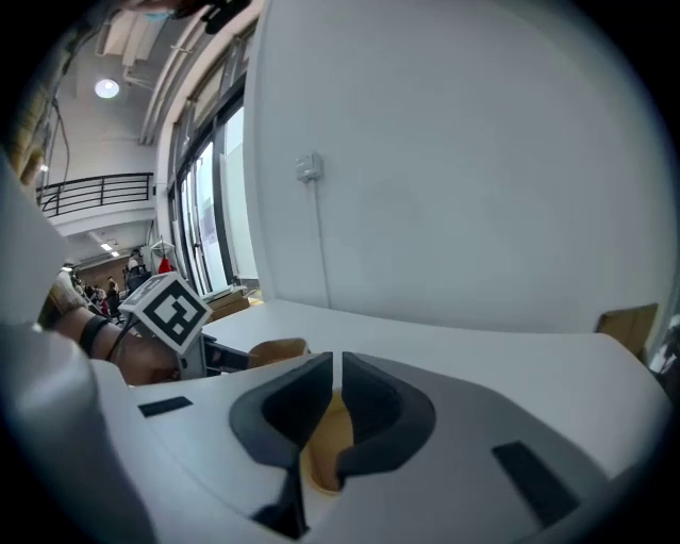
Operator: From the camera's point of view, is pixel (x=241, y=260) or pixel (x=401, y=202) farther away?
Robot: pixel (x=241, y=260)
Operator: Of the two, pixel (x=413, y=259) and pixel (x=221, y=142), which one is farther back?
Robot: pixel (x=221, y=142)
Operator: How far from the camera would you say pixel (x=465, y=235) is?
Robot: 0.345 m
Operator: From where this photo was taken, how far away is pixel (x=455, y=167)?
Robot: 0.315 m
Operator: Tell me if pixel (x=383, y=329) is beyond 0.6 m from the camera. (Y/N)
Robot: N
